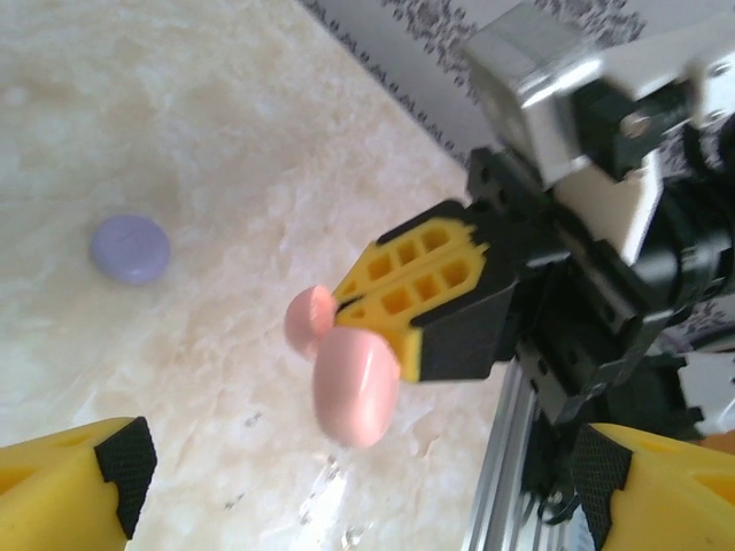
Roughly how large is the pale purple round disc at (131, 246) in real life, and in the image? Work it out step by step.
Real size ≈ 4.8 cm
Edges: (115, 279), (146, 217)
Size in the image = sqrt((146 - 115)^2 + (279 - 217)^2) = 69 px
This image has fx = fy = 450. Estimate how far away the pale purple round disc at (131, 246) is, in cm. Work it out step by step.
Distance = focal length * real size / size in the image = 450 * 4.8 / 69 = 31.3 cm
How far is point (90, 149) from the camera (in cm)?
33.1
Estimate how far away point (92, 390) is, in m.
0.27
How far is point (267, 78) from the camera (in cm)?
46.8
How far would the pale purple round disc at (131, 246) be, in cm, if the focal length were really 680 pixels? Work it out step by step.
Distance = focal length * real size / size in the image = 680 * 4.8 / 69 = 47.3 cm
